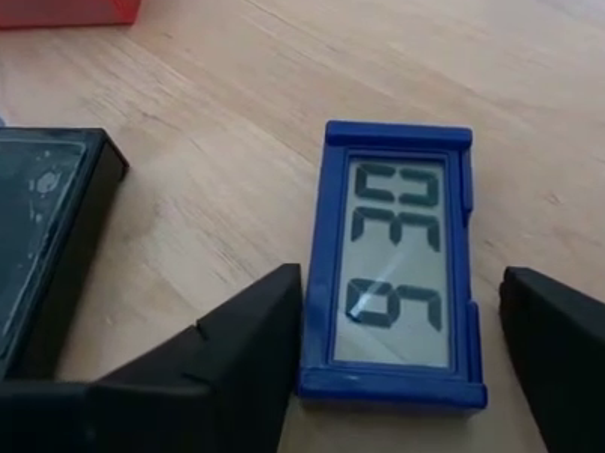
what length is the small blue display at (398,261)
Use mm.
around 52 millimeters
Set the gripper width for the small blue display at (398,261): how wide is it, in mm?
Around 28 millimeters across.
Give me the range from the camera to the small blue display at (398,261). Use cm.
It's 9.0 centimeters away.
